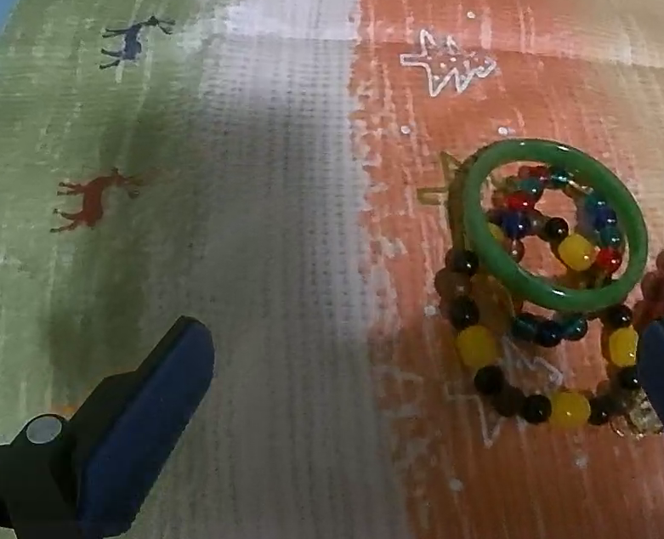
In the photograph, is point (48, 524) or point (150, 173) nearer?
point (48, 524)

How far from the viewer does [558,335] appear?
0.165 m

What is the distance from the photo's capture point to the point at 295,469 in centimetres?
15.1

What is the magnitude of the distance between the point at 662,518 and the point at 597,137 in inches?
6.30

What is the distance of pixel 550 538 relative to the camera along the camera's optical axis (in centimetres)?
14.3

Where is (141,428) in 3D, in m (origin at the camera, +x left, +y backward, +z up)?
(0.035, -0.087, -0.029)

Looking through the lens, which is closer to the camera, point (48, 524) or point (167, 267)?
point (48, 524)

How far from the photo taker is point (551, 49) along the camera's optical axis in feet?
0.715

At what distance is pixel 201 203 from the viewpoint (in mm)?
184

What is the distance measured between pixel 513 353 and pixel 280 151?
4.36 inches

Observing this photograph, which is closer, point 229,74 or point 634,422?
point 634,422

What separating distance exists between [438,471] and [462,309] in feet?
0.177

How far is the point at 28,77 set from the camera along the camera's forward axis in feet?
0.668

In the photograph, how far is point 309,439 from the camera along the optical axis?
155 millimetres

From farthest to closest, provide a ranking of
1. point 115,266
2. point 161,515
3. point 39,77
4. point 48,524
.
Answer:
1. point 39,77
2. point 115,266
3. point 161,515
4. point 48,524

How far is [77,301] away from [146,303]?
27mm

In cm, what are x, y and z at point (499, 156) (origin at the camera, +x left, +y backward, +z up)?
(-6.3, -18.8, 4.3)

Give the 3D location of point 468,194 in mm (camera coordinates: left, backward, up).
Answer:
(-48, -179, 26)

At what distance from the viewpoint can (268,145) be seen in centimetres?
19.3

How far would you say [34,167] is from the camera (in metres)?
0.187

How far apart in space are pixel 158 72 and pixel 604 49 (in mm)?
216

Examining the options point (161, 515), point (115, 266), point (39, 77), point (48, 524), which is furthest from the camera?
point (39, 77)

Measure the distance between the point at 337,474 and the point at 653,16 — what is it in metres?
0.286
